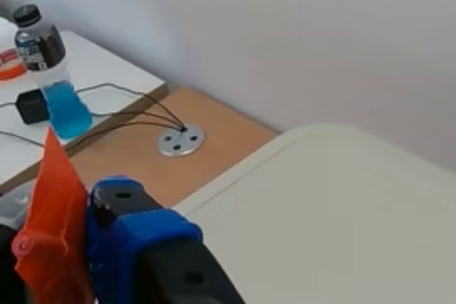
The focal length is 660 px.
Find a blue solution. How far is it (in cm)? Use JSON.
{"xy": [71, 118], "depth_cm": 107.4}
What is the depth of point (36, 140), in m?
1.098
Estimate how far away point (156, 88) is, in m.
1.123
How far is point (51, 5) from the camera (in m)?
1.436
